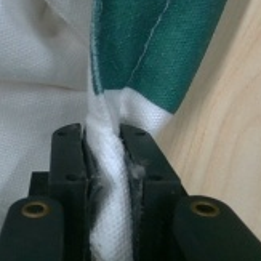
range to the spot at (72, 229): 0.076 meters.
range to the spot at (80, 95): 0.115 meters.
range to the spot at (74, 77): 0.114 meters.
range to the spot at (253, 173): 0.123 meters.
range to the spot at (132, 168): 0.083 meters.
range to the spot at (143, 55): 0.103 meters.
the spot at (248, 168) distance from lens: 0.123 meters.
